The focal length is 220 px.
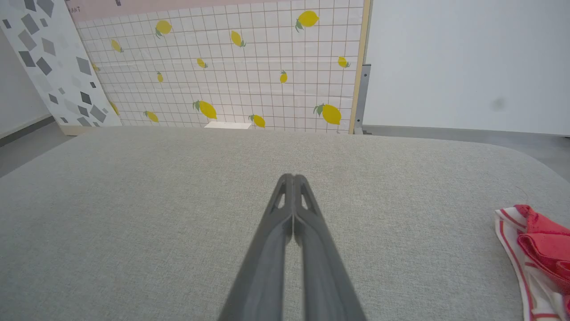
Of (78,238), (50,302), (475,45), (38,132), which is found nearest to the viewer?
(50,302)

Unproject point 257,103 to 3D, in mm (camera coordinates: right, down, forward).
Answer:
(-128, -255, 1000)

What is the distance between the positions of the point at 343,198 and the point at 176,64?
998 millimetres

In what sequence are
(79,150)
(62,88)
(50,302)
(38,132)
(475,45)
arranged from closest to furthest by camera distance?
(50,302) < (79,150) < (475,45) < (62,88) < (38,132)

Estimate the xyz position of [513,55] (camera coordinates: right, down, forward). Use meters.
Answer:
(0.925, -0.423, 0.854)

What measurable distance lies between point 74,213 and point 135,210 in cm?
9.6

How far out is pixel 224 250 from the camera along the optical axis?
0.25 metres

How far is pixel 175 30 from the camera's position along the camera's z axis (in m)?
0.89

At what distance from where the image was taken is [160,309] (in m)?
0.20

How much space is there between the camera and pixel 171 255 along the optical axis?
0.24m

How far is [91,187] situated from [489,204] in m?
0.59

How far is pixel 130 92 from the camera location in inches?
43.47

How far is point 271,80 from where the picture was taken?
3.034 feet

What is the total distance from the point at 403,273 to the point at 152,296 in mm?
251

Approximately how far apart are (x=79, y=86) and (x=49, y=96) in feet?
1.02

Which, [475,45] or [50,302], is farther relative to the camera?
[475,45]

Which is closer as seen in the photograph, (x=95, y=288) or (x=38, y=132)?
(x=95, y=288)

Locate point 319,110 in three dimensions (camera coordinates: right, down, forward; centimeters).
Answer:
(14.8, -21.2, 95.7)

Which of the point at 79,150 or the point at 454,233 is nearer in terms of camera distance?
the point at 454,233

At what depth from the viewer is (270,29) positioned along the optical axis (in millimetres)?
822

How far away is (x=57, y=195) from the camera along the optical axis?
1.116 feet

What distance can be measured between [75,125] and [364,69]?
5.699ft

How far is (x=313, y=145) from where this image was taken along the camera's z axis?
1.413 ft
